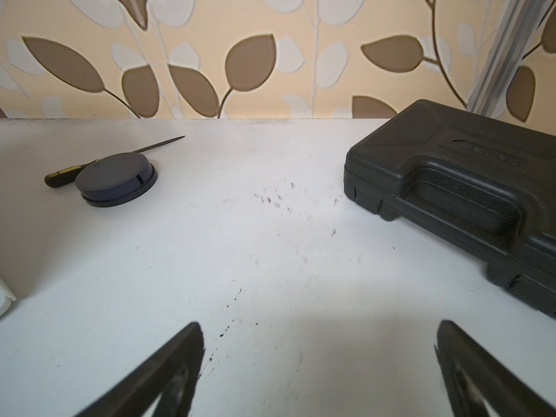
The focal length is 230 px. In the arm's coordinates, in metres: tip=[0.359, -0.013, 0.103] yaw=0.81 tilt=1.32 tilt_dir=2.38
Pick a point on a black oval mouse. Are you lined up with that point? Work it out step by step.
Black oval mouse: pixel (117, 178)
Where the gripper would land if lowered vertically: (315, 401)
Error right in the image ~ -0.240 m
Error up in the image ~ 0.197 m
Image right, in the arm's axes = (cos(yaw), sin(yaw)) = (cos(0.81), sin(0.81)) = (0.689, 0.724)
Image up, in the arm's axes = (-sin(yaw), cos(yaw)) = (-0.724, 0.689)
Move = error right * image right + error up * image up = -0.240 * (0.689, 0.724) + 0.197 * (-0.724, 0.689) = (-0.308, -0.038) m
Target = tip + move = (0.359, -0.013) + (-0.308, -0.038) = (0.051, -0.051) m
Length of the move = sqrt((-0.308)**2 + (-0.038)**2) = 0.310 m
Lined up (within 0.02 m)? 0.310 >= 0.02, so no
